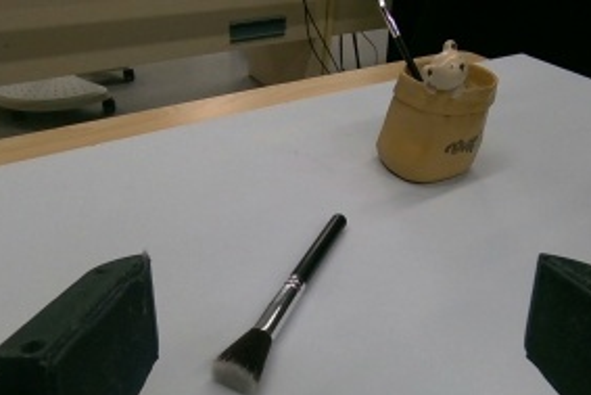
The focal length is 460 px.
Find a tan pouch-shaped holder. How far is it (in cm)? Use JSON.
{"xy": [433, 122], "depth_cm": 33.7}
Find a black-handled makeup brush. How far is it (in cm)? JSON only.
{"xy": [237, 368], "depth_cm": 21.3}
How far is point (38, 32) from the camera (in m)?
1.217
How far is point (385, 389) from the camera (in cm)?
22.4
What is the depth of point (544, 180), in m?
0.383
